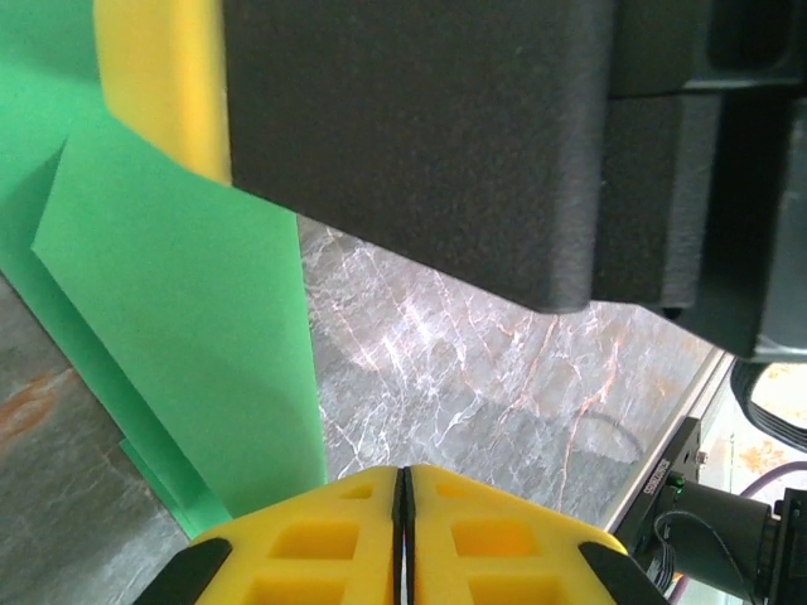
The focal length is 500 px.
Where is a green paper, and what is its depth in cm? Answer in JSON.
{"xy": [178, 265], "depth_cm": 8.3}
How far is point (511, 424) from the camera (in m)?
0.193
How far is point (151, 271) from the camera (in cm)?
8.1
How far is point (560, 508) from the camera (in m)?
0.238
